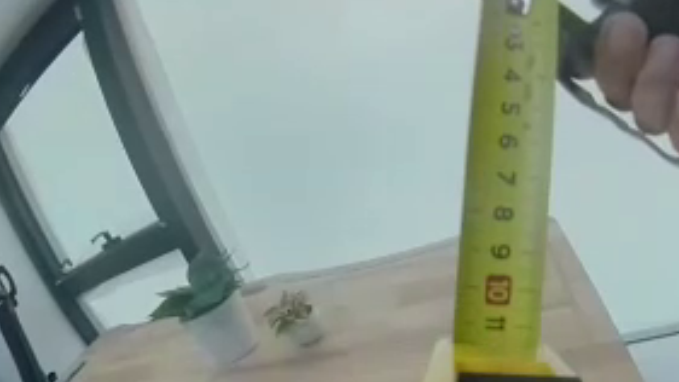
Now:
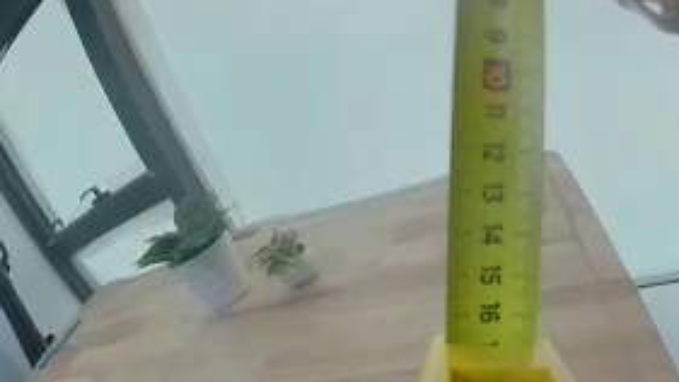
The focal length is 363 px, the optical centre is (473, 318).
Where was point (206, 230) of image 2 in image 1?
[218, 289]
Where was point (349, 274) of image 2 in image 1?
[356, 336]
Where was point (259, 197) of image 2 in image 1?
[267, 252]
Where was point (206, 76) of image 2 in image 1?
[222, 134]
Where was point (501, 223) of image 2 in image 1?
moved
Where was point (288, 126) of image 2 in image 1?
[298, 187]
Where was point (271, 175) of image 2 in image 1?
[280, 232]
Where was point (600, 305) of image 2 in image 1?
[593, 369]
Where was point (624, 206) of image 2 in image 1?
[620, 265]
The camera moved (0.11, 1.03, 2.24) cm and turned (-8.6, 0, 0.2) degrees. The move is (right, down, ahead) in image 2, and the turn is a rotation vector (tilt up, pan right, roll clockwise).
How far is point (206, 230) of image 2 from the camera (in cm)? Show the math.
Match in image 1: (218, 289)
Lens distortion: too large to triangulate
Depth by eye ≈ 44.3 cm
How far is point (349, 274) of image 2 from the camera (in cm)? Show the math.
Match in image 1: (356, 336)
Lens distortion: small
Without the rotation = (356, 336) rotated by (8.6, 0, -0.2) degrees = (356, 282)
Disparity in y = 282 − 274 = 8 px, too small to triangulate
Depth by eye ≈ 48.8 cm
